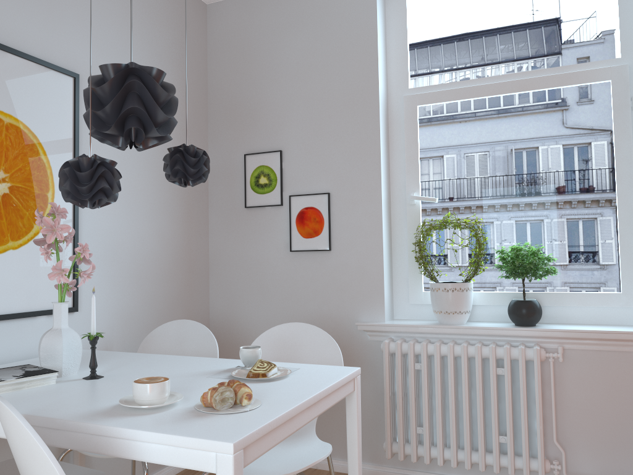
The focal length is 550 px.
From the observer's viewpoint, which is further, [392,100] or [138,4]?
[392,100]

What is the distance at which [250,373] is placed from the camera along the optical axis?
1.70 m

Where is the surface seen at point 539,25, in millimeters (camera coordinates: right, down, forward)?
(1241, -1064, 2835)

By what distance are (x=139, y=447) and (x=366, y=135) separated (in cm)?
216

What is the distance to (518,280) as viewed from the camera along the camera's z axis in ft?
9.17

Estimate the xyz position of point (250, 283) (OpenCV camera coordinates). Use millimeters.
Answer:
(-292, 308, 3236)

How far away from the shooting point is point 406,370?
2.82 meters

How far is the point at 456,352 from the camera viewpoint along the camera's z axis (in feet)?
8.68

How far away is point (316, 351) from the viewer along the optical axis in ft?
7.55

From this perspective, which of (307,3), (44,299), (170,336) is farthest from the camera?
(307,3)

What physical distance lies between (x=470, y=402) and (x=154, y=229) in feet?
5.97

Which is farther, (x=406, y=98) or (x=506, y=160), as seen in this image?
(x=406, y=98)

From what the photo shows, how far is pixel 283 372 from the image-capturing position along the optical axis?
5.79 ft

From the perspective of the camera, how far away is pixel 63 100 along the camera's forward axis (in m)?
2.37

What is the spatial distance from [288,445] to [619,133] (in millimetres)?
2103

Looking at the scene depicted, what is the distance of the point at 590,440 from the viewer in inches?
97.8

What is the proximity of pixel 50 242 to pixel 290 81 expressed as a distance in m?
1.81

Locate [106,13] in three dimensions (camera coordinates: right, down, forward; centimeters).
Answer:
(-93, -105, 264)

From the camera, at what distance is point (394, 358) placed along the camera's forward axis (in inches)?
112

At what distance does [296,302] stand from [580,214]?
1536 mm

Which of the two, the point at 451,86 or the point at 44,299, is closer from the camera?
the point at 44,299

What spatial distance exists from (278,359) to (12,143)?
1372 millimetres

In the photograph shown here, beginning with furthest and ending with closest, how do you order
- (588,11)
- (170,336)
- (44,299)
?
(588,11) → (170,336) → (44,299)
